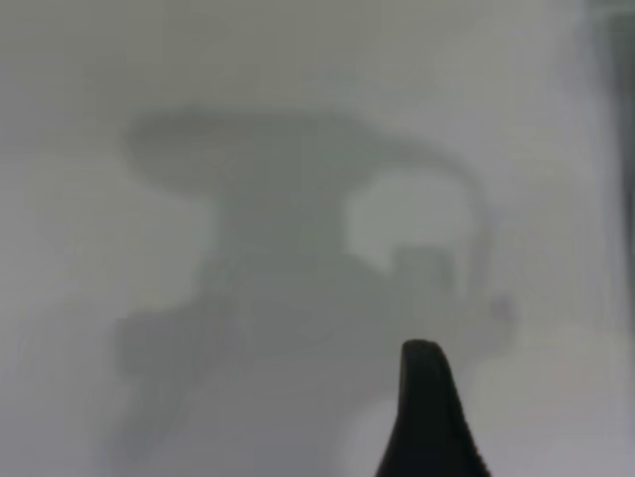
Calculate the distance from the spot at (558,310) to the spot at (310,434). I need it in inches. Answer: 4.5 inches
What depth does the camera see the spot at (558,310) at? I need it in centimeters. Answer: 25.5 centimeters
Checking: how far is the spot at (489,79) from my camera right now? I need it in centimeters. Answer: 24.4 centimeters
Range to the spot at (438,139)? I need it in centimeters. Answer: 24.4 centimeters
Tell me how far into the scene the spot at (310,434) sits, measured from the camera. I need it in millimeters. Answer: 246 millimeters
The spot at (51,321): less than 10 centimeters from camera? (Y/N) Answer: N
